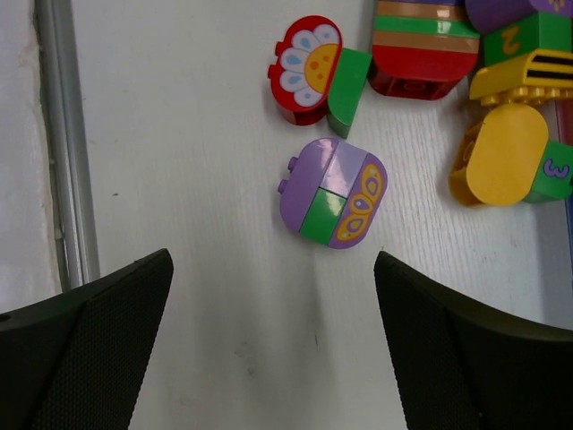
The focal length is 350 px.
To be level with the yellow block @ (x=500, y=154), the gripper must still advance three inches.
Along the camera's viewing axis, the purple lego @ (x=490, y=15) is eight inches out.
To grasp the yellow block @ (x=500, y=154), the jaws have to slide right.
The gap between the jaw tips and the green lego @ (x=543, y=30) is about eight inches.
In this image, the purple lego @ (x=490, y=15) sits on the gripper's right.
